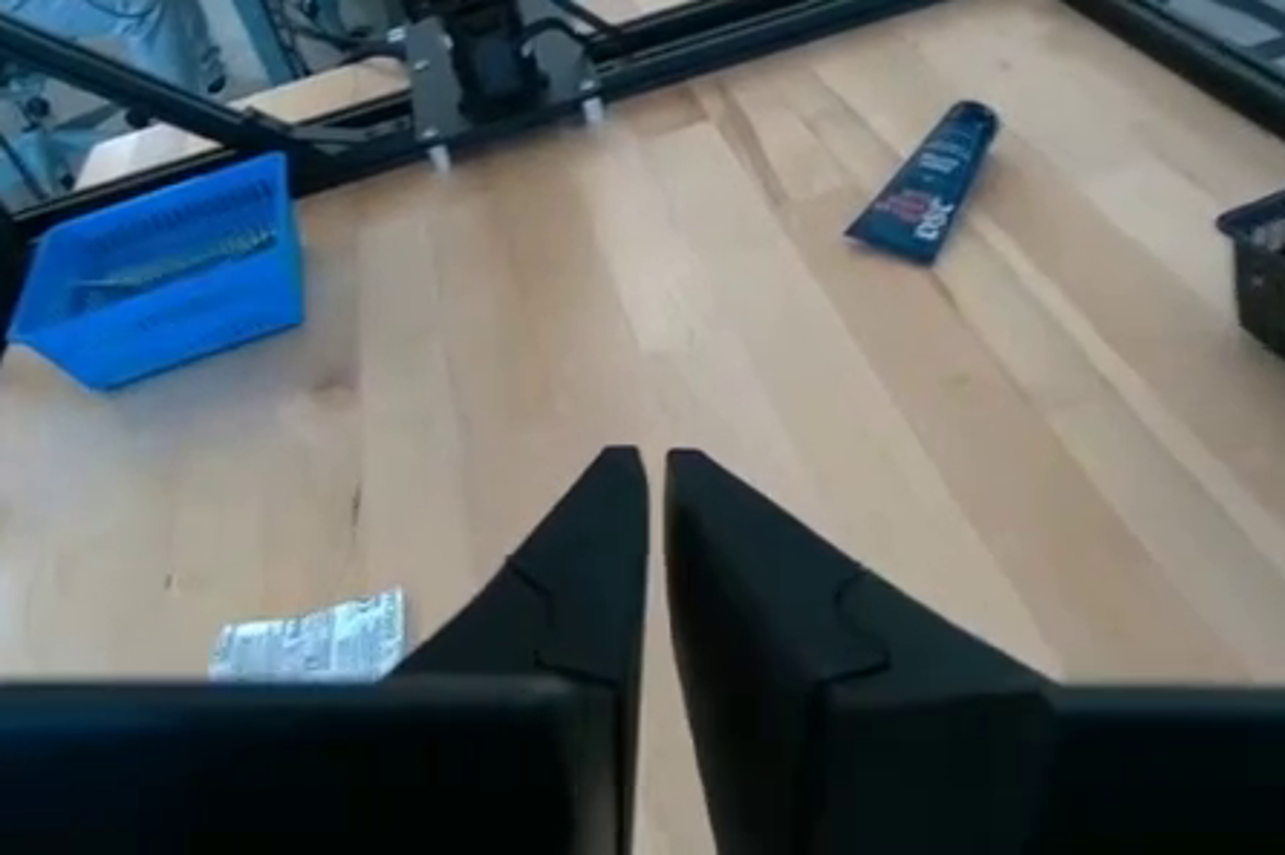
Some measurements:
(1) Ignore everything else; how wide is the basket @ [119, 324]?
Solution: 15.8 cm
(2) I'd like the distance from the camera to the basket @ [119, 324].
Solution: 49.7 cm
